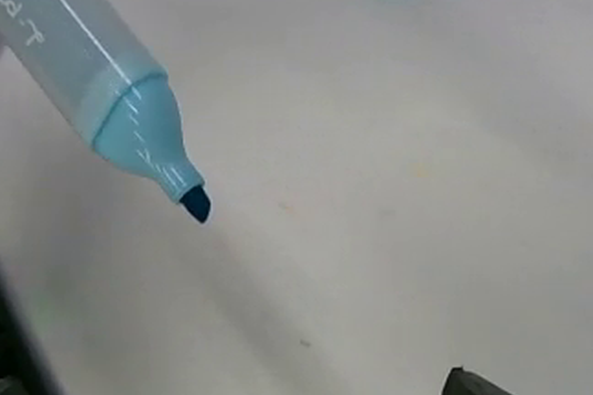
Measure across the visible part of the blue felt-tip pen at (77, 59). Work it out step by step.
True size ~ 2.0 cm
Opposite edges: (43, 87), (123, 23)
Size in pixels = sqrt((123 - 43)**2 + (87 - 23)**2) = 102 px
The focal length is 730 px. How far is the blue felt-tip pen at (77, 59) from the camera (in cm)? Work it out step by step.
Depth = focal length * true size / size in pixels = 730 * 2.0 / 102 = 14.3 cm
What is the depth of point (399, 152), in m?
0.313
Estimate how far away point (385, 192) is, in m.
0.311
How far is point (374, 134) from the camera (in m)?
0.325
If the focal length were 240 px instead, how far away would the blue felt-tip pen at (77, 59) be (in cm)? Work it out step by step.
Depth = focal length * true size / size in pixels = 240 * 2.0 / 102 = 4.7 cm
